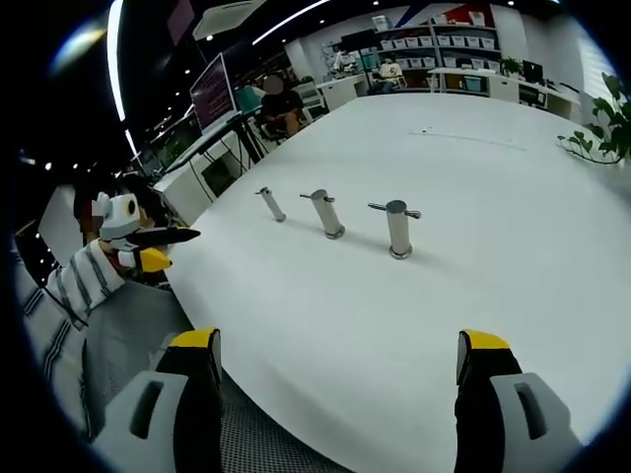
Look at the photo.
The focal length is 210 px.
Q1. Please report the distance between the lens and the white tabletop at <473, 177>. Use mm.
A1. 264 millimetres

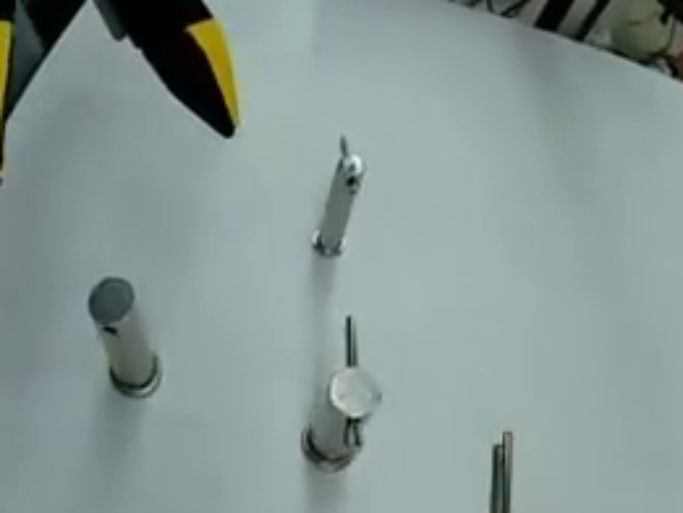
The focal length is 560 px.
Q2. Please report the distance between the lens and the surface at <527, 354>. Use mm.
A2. 295 millimetres

